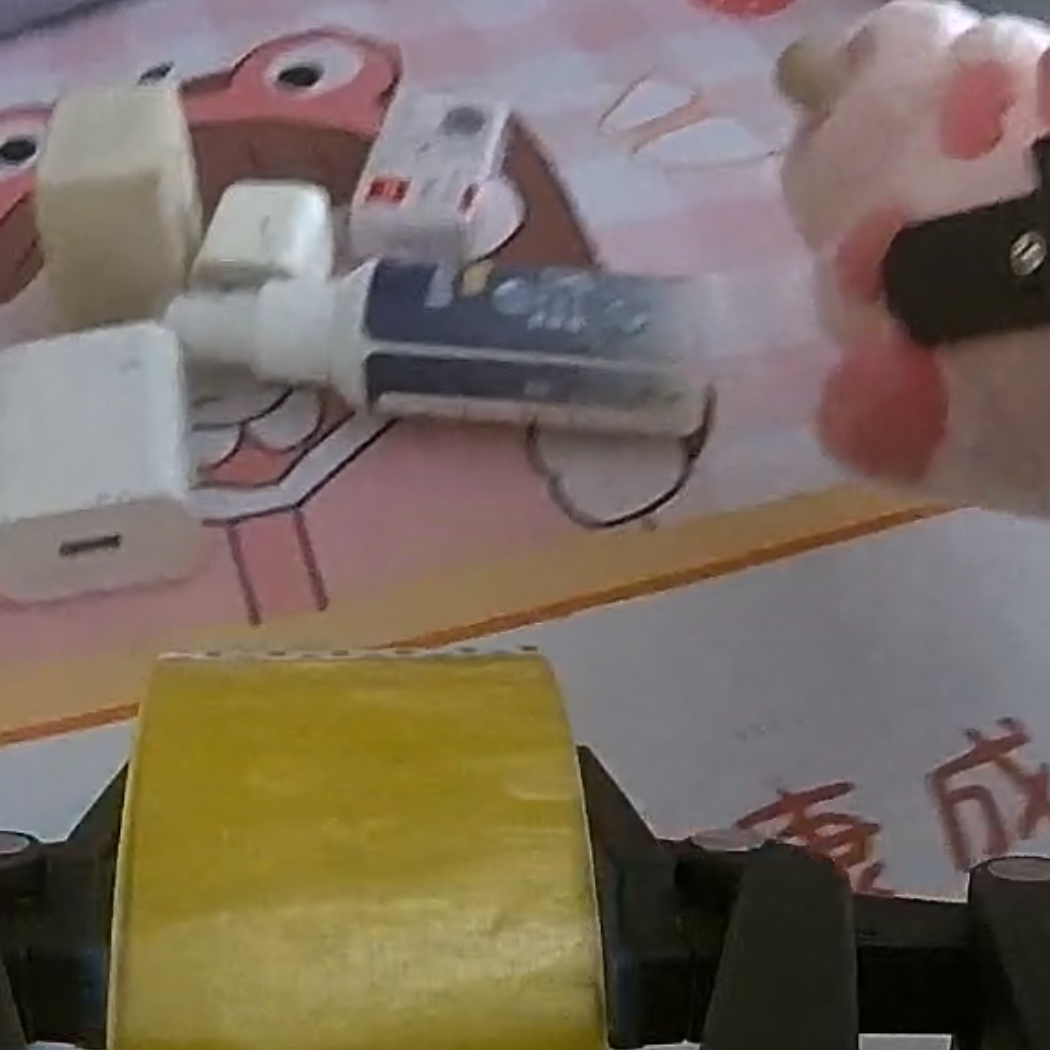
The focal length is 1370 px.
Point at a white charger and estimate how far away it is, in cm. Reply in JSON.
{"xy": [86, 464], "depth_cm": 26.4}
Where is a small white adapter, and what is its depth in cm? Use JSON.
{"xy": [263, 240], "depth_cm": 30.3}
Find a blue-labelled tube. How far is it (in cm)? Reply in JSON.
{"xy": [479, 346], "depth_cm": 27.2}
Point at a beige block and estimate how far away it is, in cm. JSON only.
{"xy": [117, 190], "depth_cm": 28.7}
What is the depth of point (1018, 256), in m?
0.167
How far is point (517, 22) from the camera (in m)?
0.404
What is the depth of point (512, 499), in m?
0.280
